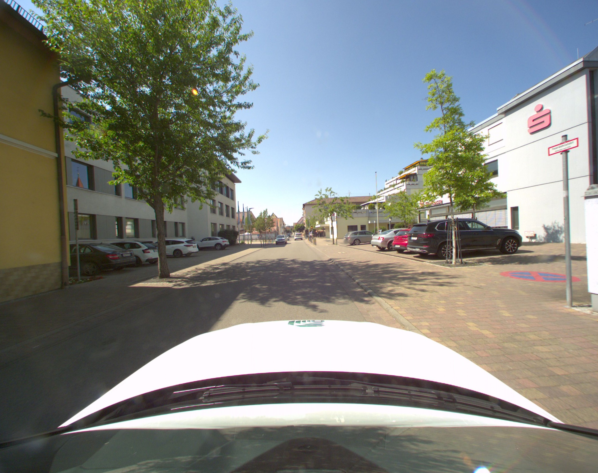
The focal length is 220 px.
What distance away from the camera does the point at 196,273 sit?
31.3 ft

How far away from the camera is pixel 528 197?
47.7 ft

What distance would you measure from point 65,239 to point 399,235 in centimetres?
1433

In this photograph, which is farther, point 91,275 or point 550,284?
point 91,275

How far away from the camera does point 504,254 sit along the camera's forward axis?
9764 millimetres

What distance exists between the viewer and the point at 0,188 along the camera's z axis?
227 inches

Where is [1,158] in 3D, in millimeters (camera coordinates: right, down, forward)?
(-7821, -1959, 5791)

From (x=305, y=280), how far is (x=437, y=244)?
655 centimetres

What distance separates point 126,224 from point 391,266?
2052cm

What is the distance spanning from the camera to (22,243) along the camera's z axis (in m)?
6.15

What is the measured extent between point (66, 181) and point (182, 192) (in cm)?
344

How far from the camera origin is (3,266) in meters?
5.75

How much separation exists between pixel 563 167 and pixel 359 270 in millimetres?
14196

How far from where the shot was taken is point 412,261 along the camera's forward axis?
31.5ft

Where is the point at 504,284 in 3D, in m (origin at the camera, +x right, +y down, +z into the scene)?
(4.69, 1.14, 5.22)

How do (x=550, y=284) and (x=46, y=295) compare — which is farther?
(x=46, y=295)

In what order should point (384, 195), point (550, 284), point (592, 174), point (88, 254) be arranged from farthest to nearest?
point (384, 195) → point (592, 174) → point (88, 254) → point (550, 284)

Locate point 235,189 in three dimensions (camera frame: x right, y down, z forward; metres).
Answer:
(-12.83, -8.54, 42.36)

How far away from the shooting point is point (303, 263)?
11.0m

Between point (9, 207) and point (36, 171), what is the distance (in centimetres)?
134

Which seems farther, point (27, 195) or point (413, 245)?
point (413, 245)

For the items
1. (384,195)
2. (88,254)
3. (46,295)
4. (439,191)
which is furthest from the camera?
(384,195)

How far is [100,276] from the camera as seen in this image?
8961 mm
